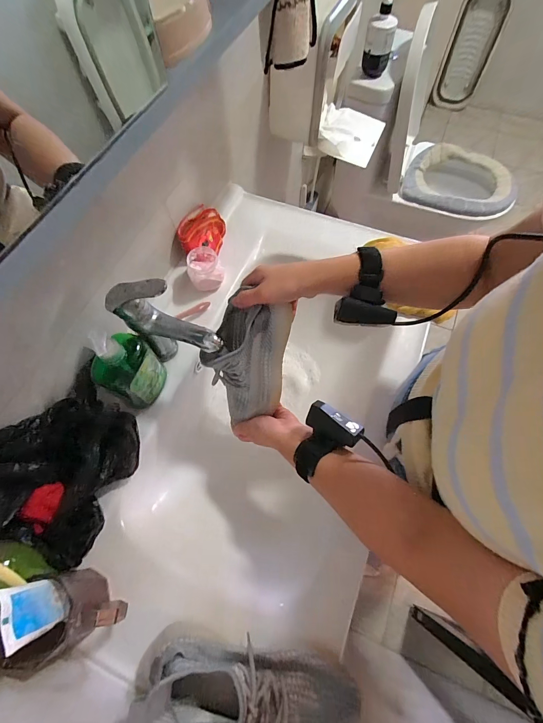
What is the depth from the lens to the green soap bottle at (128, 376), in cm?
45.7
